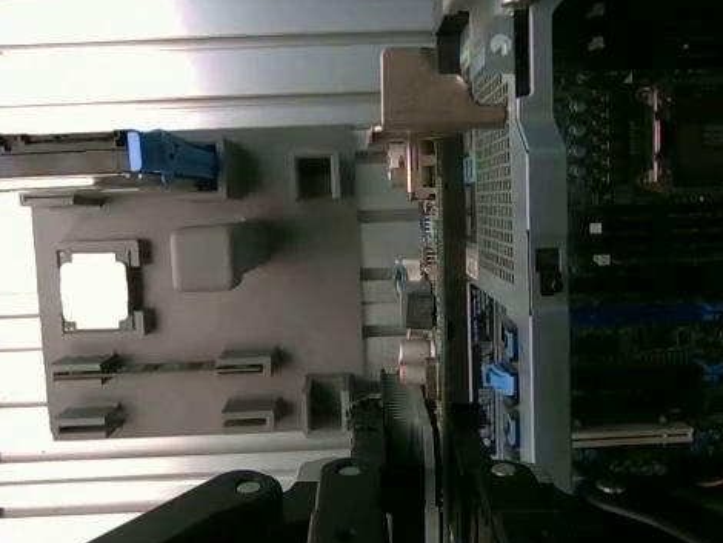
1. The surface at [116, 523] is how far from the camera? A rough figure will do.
44cm.
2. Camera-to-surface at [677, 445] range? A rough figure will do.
41cm.
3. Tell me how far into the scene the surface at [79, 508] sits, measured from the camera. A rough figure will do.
44cm.
